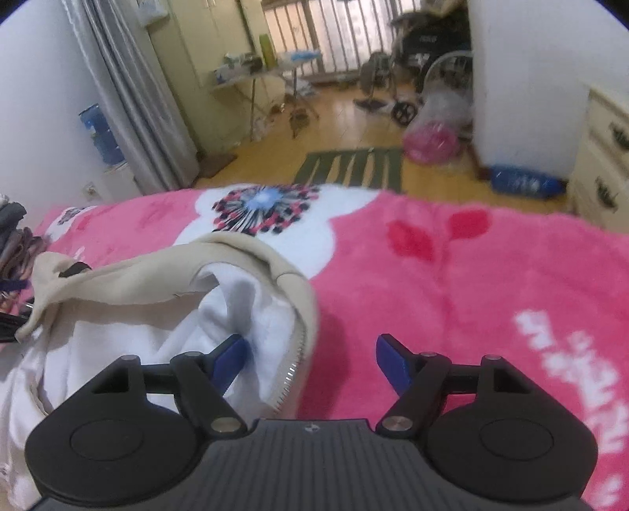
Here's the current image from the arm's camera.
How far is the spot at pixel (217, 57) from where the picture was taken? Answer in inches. Roughly 53.3 inches.
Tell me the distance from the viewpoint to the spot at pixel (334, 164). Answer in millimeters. Roughly 727 millimeters.
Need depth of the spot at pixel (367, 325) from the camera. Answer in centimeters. About 19.1 centimeters from the camera.
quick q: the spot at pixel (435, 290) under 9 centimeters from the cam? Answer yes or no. no
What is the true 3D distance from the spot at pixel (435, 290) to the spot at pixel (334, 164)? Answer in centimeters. 60.9 centimeters
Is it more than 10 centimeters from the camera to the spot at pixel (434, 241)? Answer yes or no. yes
